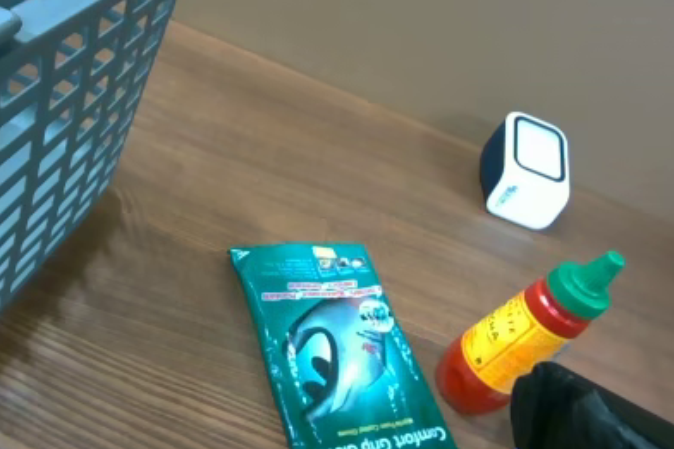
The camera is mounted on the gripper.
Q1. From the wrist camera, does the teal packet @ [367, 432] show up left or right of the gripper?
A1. Right, judging by the image.

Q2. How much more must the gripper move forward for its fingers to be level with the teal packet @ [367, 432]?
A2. That'd be 215 mm.

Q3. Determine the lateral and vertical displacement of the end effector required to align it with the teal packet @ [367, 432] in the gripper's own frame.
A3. It's 77 mm to the right and 260 mm down in the gripper's frame.

